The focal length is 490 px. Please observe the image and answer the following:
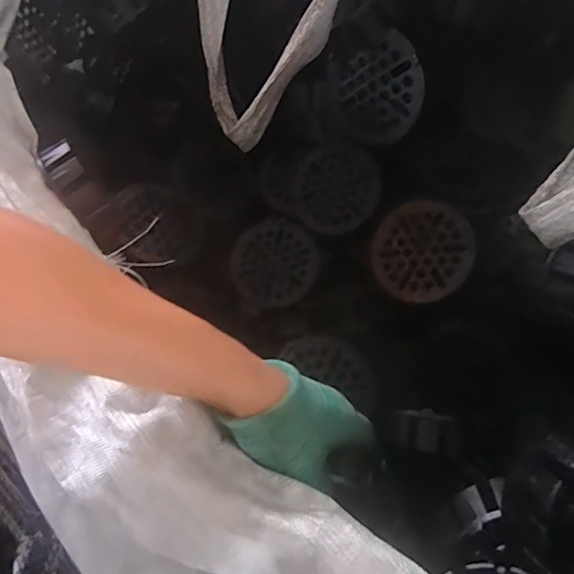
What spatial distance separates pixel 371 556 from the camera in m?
0.292

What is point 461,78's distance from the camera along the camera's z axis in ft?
1.855

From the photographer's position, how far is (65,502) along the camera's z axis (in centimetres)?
46.7

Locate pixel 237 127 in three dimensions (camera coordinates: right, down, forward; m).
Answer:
(-0.062, -0.201, 0.622)

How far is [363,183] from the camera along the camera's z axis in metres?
0.707

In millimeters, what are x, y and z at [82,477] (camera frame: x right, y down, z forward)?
(-155, 145, 374)

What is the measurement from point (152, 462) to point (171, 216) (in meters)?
0.441

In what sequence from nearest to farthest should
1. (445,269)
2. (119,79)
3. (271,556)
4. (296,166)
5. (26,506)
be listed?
(271,556), (445,269), (296,166), (119,79), (26,506)

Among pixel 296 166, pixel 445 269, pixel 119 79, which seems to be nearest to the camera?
pixel 445 269

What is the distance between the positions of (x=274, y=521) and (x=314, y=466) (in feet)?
0.223

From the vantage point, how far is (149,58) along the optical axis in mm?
829

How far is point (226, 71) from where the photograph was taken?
0.734 meters

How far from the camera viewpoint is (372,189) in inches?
27.67

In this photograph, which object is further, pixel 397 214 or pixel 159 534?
pixel 397 214

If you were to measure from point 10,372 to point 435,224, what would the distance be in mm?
508

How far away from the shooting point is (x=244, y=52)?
2.354ft

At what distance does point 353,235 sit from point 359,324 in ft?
0.449

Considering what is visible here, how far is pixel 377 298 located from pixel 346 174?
190 millimetres

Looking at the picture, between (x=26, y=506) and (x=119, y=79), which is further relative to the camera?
(x=26, y=506)

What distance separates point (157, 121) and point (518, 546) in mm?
784

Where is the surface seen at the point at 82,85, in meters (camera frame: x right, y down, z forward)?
(-0.350, -0.345, 0.843)

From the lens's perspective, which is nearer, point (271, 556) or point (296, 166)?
point (271, 556)

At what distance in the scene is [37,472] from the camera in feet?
1.567
